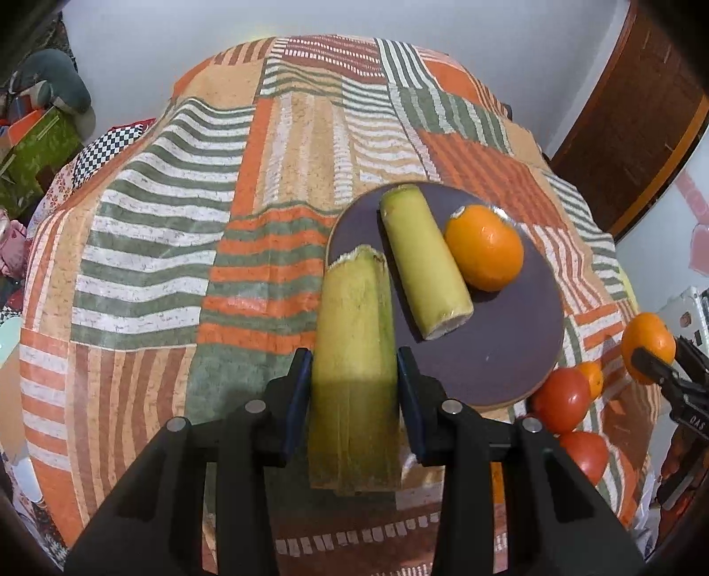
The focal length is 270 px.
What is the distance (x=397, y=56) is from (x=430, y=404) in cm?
60.0

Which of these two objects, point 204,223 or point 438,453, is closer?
point 438,453

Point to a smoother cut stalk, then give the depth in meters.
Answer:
[426, 261], 0.159 meters

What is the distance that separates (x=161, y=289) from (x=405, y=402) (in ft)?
0.552

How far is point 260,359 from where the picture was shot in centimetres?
14.2

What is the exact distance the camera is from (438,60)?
1.444 feet

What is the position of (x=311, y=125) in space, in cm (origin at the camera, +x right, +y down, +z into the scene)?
(-4.7, -17.0, 25.2)

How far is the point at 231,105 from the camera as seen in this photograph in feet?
0.841

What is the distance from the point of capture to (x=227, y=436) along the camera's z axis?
61 mm

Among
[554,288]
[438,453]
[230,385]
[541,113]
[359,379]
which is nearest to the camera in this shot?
[438,453]

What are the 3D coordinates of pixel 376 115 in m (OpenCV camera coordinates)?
(0.027, -0.222, 0.305)

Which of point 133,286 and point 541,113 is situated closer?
point 133,286

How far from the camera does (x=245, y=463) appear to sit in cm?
5.3

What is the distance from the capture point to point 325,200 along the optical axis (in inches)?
8.16

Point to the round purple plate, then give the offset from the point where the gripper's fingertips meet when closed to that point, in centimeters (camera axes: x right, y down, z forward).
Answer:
[487, 354], offset (8.9, 1.1, 3.3)

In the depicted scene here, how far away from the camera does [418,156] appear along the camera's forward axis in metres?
0.268

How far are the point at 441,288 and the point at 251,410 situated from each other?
0.381 ft

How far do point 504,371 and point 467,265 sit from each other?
0.247ft

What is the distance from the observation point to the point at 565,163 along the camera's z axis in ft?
4.824
